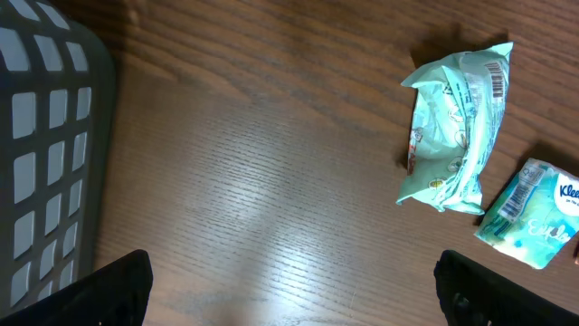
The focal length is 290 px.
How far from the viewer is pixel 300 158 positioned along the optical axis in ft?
0.804

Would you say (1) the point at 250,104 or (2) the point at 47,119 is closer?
(2) the point at 47,119

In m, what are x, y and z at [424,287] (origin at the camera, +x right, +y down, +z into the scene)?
(0.125, 0.116, 0.274)

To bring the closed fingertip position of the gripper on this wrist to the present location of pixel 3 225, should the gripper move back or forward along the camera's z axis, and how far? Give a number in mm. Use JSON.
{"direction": "forward", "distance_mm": 53}

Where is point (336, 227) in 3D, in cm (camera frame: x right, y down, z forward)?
(4.0, 5.7, 26.2)

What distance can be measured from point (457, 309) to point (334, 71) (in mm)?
181

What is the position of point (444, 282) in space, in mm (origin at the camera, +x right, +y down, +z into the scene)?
(46, 36, 88)

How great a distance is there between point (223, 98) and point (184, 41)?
5.1 cm

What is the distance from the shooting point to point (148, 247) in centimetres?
28.2

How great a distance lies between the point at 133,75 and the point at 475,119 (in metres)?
0.252

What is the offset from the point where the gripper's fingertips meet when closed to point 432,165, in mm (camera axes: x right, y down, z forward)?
(102, -33, 113)

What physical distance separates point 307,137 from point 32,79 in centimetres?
17.1

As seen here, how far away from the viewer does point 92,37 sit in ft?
0.693

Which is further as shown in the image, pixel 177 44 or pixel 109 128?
pixel 109 128

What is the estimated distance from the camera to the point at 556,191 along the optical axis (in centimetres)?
20.5

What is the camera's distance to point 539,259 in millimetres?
222

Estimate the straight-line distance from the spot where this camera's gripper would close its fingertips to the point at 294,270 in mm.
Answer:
194

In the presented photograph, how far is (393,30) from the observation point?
8.34 inches

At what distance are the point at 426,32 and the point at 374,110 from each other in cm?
6.5

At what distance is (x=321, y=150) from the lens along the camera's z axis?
24.2 centimetres

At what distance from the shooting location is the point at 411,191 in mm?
214

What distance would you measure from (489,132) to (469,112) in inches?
0.89

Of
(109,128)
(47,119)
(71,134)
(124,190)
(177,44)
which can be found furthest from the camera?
(124,190)

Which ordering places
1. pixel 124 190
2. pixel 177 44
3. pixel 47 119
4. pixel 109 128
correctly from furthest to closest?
pixel 124 190 → pixel 109 128 → pixel 177 44 → pixel 47 119

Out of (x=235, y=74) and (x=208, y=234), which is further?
(x=208, y=234)

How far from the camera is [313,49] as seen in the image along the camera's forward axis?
0.719ft

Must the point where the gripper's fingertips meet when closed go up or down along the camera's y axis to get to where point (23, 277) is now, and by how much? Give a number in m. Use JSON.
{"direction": "down", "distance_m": 0.036}
